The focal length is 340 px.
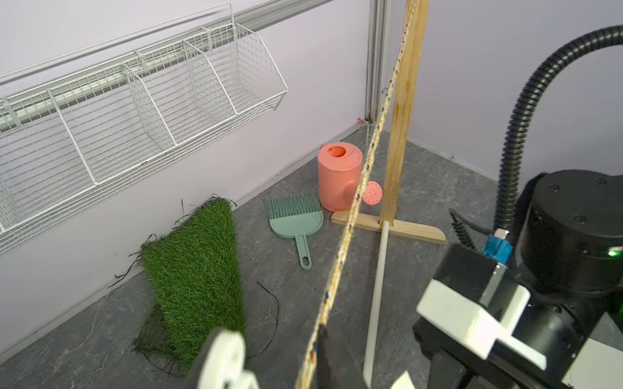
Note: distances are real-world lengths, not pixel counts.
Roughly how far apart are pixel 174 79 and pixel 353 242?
0.46m

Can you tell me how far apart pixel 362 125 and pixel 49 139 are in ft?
2.60

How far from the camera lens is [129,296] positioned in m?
0.65

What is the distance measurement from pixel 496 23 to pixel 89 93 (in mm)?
766

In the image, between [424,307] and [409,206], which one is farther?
[409,206]

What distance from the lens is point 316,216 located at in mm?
767

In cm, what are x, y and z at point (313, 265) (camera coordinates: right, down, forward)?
(-0.1, 12.7, 68.8)

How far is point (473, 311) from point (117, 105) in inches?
22.25

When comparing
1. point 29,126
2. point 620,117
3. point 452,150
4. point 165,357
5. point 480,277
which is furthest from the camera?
point 452,150

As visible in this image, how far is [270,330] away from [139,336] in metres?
0.23

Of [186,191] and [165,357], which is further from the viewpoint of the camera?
[186,191]

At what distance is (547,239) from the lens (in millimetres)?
220

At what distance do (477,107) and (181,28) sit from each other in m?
0.66

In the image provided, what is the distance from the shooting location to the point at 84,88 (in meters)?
0.47

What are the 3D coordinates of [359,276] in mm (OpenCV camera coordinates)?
(84, 139, 670)

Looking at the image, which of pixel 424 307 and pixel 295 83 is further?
pixel 295 83

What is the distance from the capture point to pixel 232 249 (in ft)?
2.20

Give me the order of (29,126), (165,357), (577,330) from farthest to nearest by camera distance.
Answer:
(165,357) > (29,126) > (577,330)

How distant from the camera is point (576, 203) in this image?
0.22m

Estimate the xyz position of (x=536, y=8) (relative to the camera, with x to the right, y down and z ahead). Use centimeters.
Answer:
(40.5, -32.2, 64.4)

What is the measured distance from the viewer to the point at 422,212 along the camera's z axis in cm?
77.6

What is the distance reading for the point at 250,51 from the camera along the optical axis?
24.55 inches

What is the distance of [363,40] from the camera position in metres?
0.88
